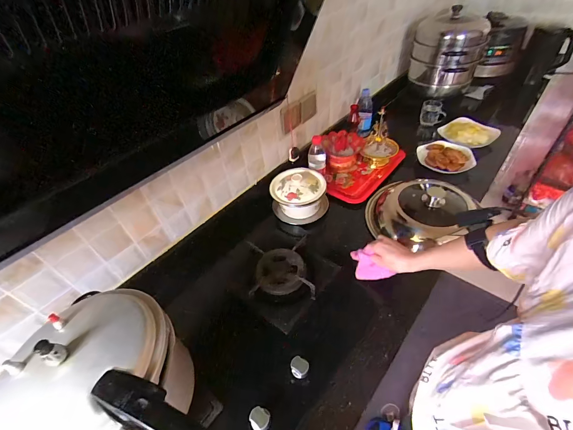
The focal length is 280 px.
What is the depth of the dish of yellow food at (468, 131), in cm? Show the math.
Endpoints: (437, 129), (500, 133)
True size ≈ 26.2 cm
Size in the image = √((500 - 437)² + (133 - 129)²) = 63 px
Distance from the camera = focal length × true size / size in the image = 280 × 26.2 / 63 = 116.4 cm
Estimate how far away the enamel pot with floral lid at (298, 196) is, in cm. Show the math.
Endpoints: (268, 190), (326, 190)
True size ≈ 19.6 cm
Size in the image = 326 - 268 = 58 px
Distance from the camera = focal length × true size / size in the image = 280 × 19.6 / 58 = 94.6 cm
